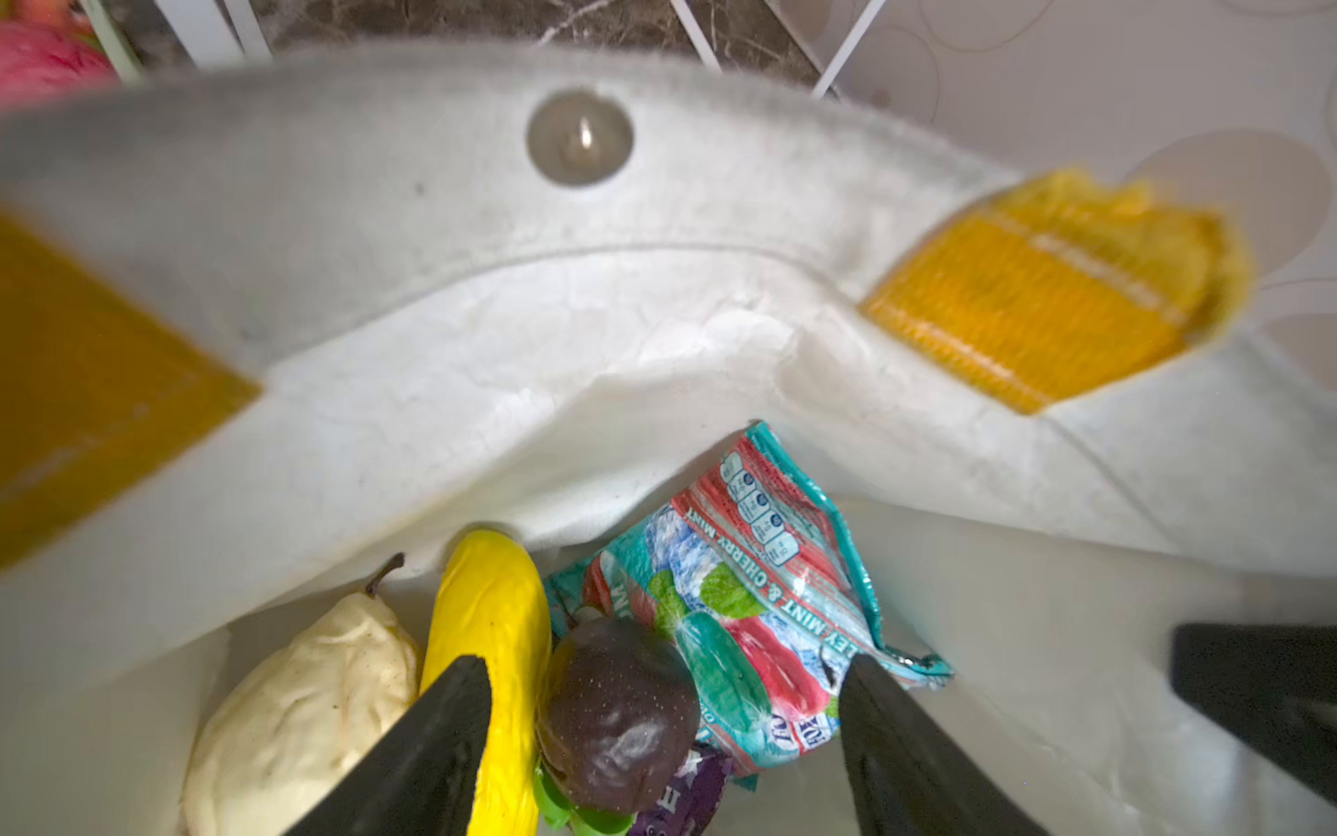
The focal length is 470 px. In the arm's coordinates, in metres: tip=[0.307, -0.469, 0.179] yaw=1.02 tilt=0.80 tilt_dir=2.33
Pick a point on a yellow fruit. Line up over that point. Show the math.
Yellow fruit: at (489, 616)
Spot straight below the gripper: (598, 639)
Gap right in the image: about -0.039 m
Gap up in the image: about 0.008 m
Image right, in the arm's axes = (cos(yaw), sin(yaw)) = (cos(1.02), sin(1.02)) = (0.523, 0.852)
Image up, in the arm's axes = (-sin(yaw), cos(yaw)) = (-0.852, 0.523)
Move = gap right * image right + gap up * image up = -0.039 * (0.523, 0.852) + 0.008 * (-0.852, 0.523) = (-0.027, -0.029) m
Goal = tip + move = (0.307, -0.469) + (-0.027, -0.029) = (0.280, -0.498) m
Length of the move = sqrt((-0.027)^2 + (-0.029)^2) = 0.040 m
Already lined up (within 0.02 m)? 0.040 >= 0.02, so no
